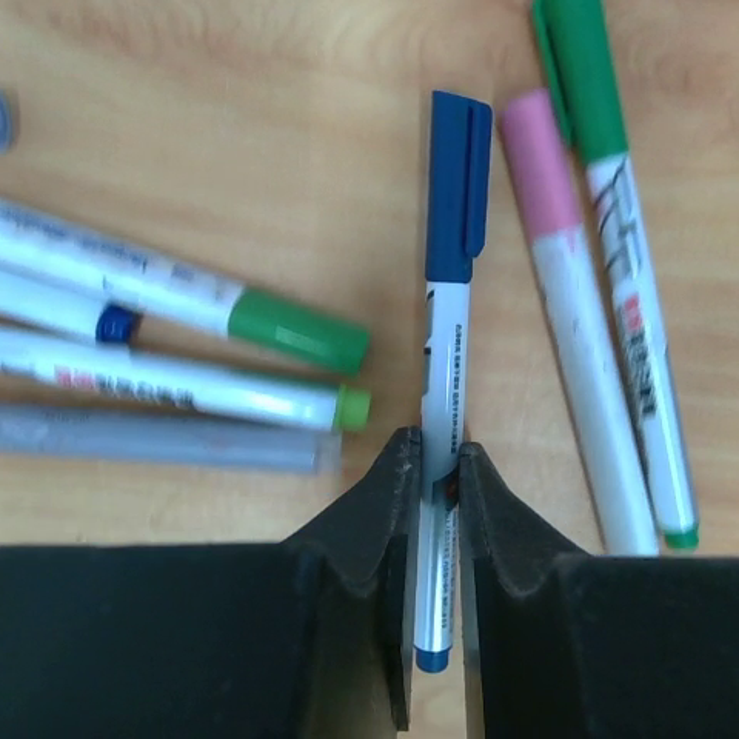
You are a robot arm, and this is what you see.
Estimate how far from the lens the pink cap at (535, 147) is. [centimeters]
13.4 centimeters
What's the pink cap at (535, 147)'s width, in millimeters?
13 millimeters
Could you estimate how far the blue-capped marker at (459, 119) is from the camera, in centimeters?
12.2 centimeters
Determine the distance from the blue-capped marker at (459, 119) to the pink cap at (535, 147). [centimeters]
2.1 centimeters
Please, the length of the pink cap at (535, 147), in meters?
0.030 meters
